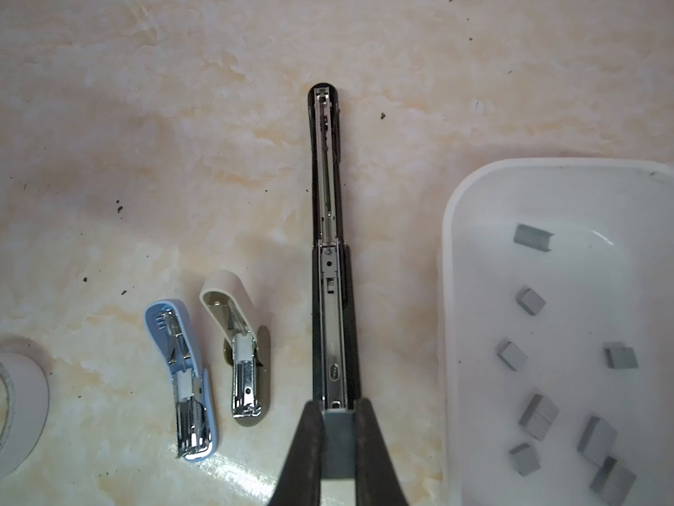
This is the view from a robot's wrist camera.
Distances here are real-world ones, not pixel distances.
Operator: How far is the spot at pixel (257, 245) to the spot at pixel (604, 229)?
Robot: My estimate is 27 centimeters.
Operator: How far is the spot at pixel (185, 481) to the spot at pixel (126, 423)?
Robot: My estimate is 6 centimeters.
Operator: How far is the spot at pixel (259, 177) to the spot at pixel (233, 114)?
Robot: My estimate is 8 centimeters.
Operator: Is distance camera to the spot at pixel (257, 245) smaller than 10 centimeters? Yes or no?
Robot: No
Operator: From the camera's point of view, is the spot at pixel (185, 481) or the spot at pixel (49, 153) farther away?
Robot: Looks like the spot at pixel (49, 153).
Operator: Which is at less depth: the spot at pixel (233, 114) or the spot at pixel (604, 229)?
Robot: That would be the spot at pixel (604, 229).
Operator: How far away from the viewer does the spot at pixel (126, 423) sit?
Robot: 22 centimeters from the camera.
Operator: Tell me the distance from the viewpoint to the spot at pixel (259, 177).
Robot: I'd estimate 27 centimeters.
